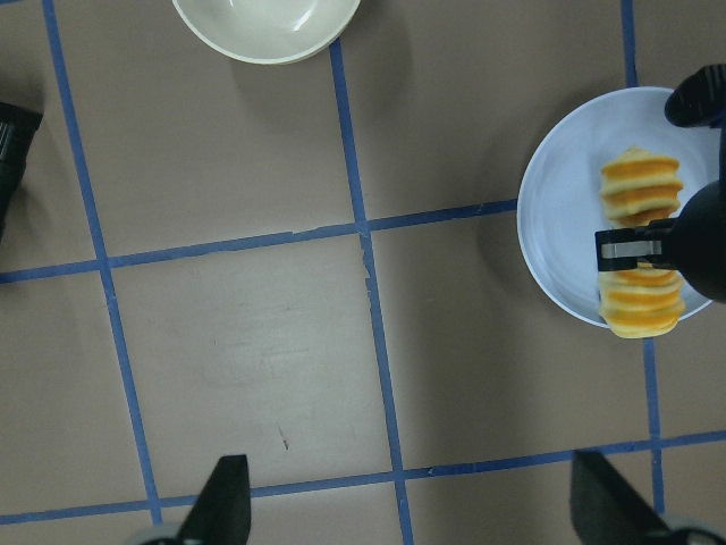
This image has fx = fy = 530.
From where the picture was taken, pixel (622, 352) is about 18.8 in away.
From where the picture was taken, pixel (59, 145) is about 18.3 in away.
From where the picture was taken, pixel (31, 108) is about 18.2 in away.
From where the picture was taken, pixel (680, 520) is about 19.5 in away.
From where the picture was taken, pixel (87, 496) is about 20.2 in away.
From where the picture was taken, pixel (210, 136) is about 18.1 in away.
